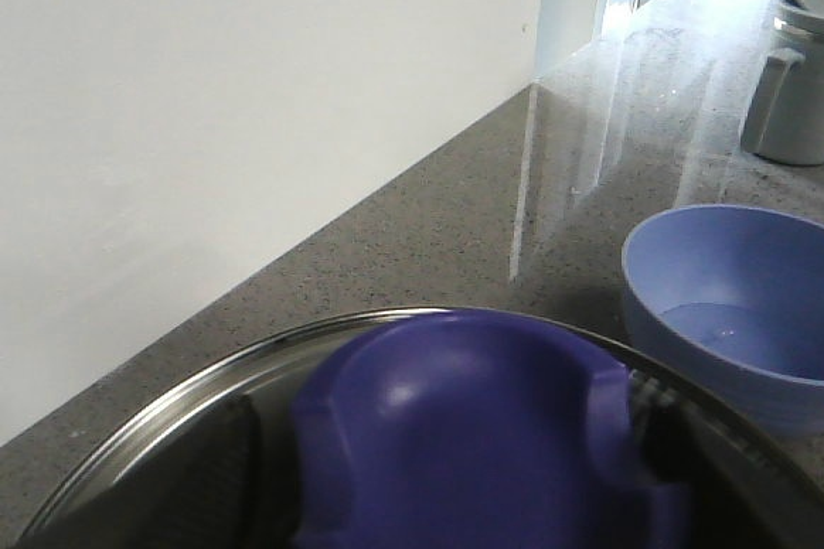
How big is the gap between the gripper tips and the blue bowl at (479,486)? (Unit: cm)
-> 0.8 centimeters
